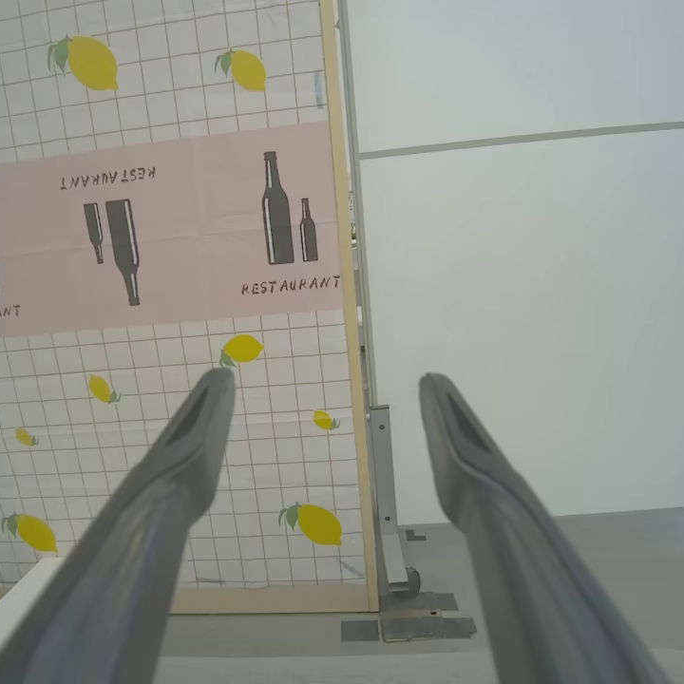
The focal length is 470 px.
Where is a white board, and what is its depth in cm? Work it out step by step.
Location: (649, 283)
Opposite edges: (636, 134), (662, 507)
Size in the image = √((662 - 636)² + (507 - 134)²) = 374 px
True size ≈ 78.6 cm
Distance = focal length × true size / size in the image = 470 × 78.6 / 374 = 98.8 cm
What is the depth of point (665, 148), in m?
0.882
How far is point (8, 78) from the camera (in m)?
0.786
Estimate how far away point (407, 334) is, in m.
0.992
